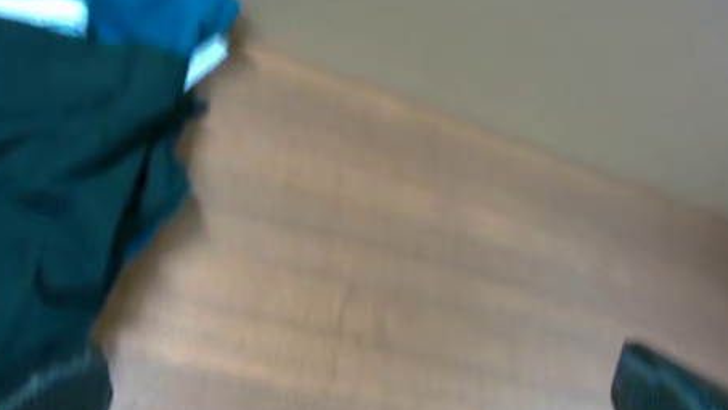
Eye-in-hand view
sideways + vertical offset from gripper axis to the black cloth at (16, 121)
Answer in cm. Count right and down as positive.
(-24, 5)
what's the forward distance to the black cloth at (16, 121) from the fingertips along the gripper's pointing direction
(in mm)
263
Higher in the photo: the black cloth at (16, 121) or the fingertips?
the black cloth at (16, 121)
